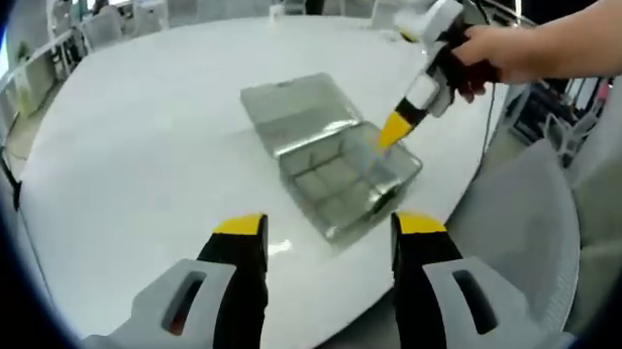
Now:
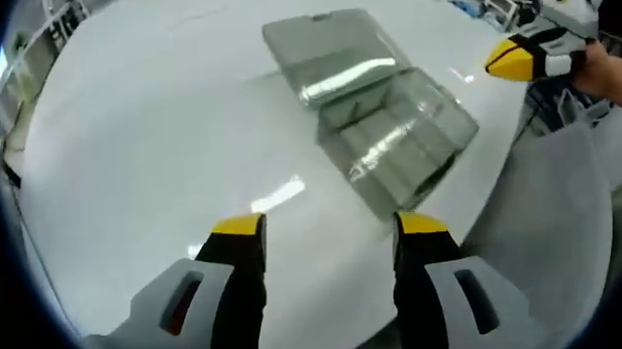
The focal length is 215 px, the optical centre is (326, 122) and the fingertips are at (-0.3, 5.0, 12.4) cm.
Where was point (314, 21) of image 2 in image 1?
[279, 88]
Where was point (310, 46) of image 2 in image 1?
[277, 108]
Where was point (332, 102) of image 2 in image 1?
[291, 152]
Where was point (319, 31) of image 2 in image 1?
[284, 96]
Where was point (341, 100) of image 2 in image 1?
[299, 150]
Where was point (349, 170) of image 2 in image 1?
[306, 208]
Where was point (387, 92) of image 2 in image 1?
[342, 143]
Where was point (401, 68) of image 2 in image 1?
[354, 122]
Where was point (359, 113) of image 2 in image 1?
[317, 161]
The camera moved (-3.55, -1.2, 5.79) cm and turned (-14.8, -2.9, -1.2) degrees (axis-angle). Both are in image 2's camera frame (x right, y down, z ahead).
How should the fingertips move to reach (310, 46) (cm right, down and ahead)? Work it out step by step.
Match in image 1: (277, 108)
Lens distortion: small
Without the rotation = (277, 108) rotated by (14.8, 2.9, 1.2) degrees = (287, 49)
Parallax in x = 287 - 310 = -23 px
Pixels from centre = 287 - 326 = -39 px
Depth = (focal length * move right - pixels from centre * move ahead) / parallax = (215 * (-3.55) - (-39) * 5.79) / (-23) = (-763.25 - (-225.81)) / (-23) = -537.44 / (-23) = 23.4 cm
Right of the camera ≈ -1.8 cm
Down from the camera ≈ -8.6 cm
Offset = (right, down, depth) - fingertips = (-1.8, -8.6, 23.4) - (-0.3, 5.0, 12.4) = (-1.5, -13.6, 11.0) cm
If I closed now, would that point be between the fingertips? no
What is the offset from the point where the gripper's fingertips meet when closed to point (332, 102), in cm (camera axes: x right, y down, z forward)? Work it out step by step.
Match in image 1: (291, 152)
Lens distortion: small
Without the rotation = (291, 152) rotated by (14.8, 2.9, 1.2) degrees = (302, 96)
Parallax in x = 302 - 332 = -30 px
Pixels from centre = 302 - 326 = -24 px
Depth = (focal length * move right - pixels from centre * move ahead) / parallax = (215 * (-3.55) - (-24) * 5.79) / (-30) = (-763.25 - (-138.96)) / (-30) = -624.29 / (-30) = 20.8 cm
Right of the camera = (x - centre x) * depth / focal length = (332 - 326) * 20.8 / 215 = 0.6 cm
Down from the camera = (y - centre y) * depth / focal length = (102 - 122) * 20.8 / 215 = -1.9 cm
Offset = (right, down, depth) - fingertips = (0.6, -1.9, 20.8) - (-0.3, 5.0, 12.4) = (0.9, -6.9, 8.4) cm
If I closed now, would that point be between the fingertips? no
